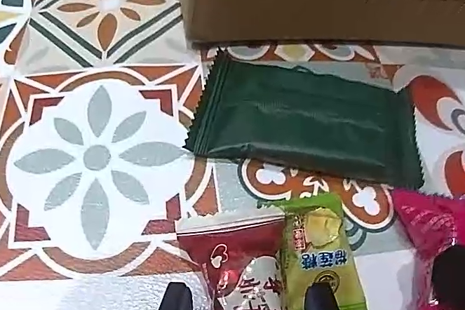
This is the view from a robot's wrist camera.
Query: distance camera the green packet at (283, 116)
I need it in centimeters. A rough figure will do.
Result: Approximately 17 centimeters.
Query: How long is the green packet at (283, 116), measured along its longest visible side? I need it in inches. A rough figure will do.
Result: Approximately 4 inches.
